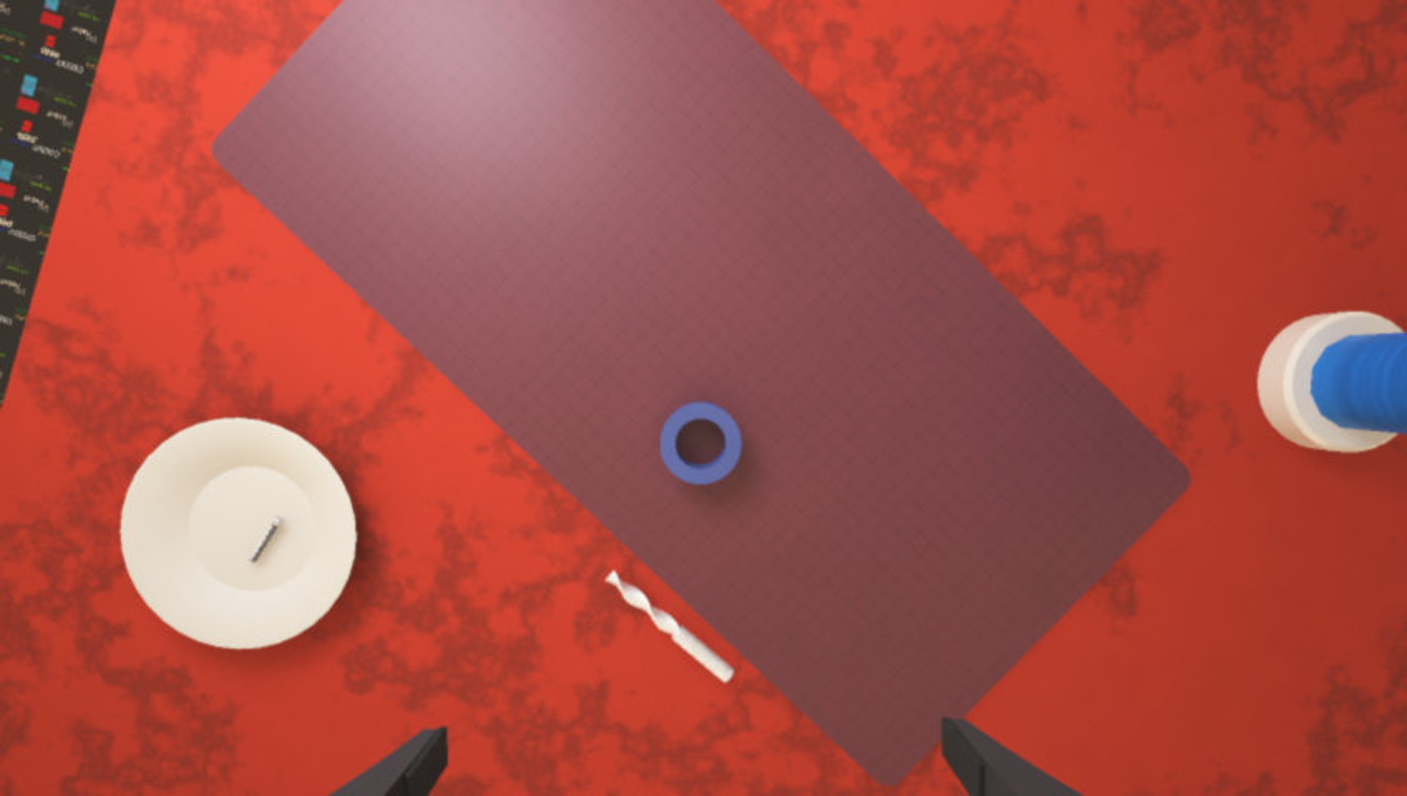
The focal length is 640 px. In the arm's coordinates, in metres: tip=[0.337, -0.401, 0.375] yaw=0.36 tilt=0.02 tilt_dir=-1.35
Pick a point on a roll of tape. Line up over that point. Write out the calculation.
Roll of tape: pixel (701, 470)
Going straight down, the gripper lands at: (695, 479)
Offset right in the picture ≈ 0.004 m
Offset up in the picture ≈ 0.009 m
Picture right, in the arm's axes = (cos(yaw), sin(yaw)) = (cos(0.36), sin(0.36)) = (0.936, 0.352)
Picture up, in the arm's axes = (-sin(yaw), cos(yaw)) = (-0.352, 0.936)
Move = offset right × picture right + offset up × picture up = 0.004 × (0.936, 0.352) + 0.009 × (-0.352, 0.936) = (0.001, 0.010) m
Goal = tip + move = (0.337, -0.401) + (0.001, 0.010) = (0.338, -0.391) m
Distance to move = √(0.001² + 0.010²) = 0.010 m
Lined up before the move (within 0.02 m)? 0.010 < 0.02, so yes
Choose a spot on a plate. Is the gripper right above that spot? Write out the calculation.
Plate: pixel (223, 523)
Going straight down, the gripper lands at: (695, 479)
Offset right in the picture ≈ -0.308 m
Offset up in the picture ≈ -0.025 m
Picture right, in the arm's axes = (cos(yaw), sin(yaw)) = (cos(0.36), sin(0.36)) = (0.936, 0.352)
Picture up, in the arm's axes = (-sin(yaw), cos(yaw)) = (-0.352, 0.936)
Move = offset right × picture right + offset up × picture up = -0.308 × (0.936, 0.352) + (-0.025) × (-0.352, 0.936) = (-0.279, -0.132) m
Goal = tip + move = (0.337, -0.401) + (-0.279, -0.132) = (0.058, -0.533) m
Distance to move = √((-0.279)² + (-0.132)²) = 0.309 m
Lined up (within 0.02 m)? 0.309 ≥ 0.02, so no
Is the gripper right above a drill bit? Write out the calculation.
Drill bit: pixel (674, 630)
Going straight down, the gripper lands at: (695, 479)
Offset right in the picture ≈ -0.015 m
Offset up in the picture ≈ -0.098 m
Picture right, in the arm's axes = (cos(yaw), sin(yaw)) = (cos(0.36), sin(0.36)) = (0.936, 0.352)
Picture up, in the arm's axes = (-sin(yaw), cos(yaw)) = (-0.352, 0.936)
Move = offset right × picture right + offset up × picture up = -0.015 × (0.936, 0.352) + (-0.098) × (-0.352, 0.936) = (0.020, -0.097) m
Goal = tip + move = (0.337, -0.401) + (0.020, -0.097) = (0.357, -0.498) m
Distance to move = √(0.020² + (-0.097)²) = 0.099 m
Lined up (within 0.02 m)? 0.099 ≥ 0.02, so no
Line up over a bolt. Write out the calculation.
Bolt: pixel (267, 536)
Going straight down, the gripper lands at: (695, 479)
Offset right in the picture ≈ -0.276 m
Offset up in the picture ≈ -0.033 m
Picture right, in the arm's axes = (cos(yaw), sin(yaw)) = (cos(0.36), sin(0.36)) = (0.936, 0.352)
Picture up, in the arm's axes = (-sin(yaw), cos(yaw)) = (-0.352, 0.936)
Move = offset right × picture right + offset up × picture up = -0.276 × (0.936, 0.352) + (-0.033) × (-0.352, 0.936) = (-0.247, -0.128) m
Goal = tip + move = (0.337, -0.401) + (-0.247, -0.128) = (0.090, -0.529) m
Distance to move = √((-0.247)² + (-0.128)²) = 0.278 m
Lined up before the move (within 0.02 m)? 0.278 ≥ 0.02, so no
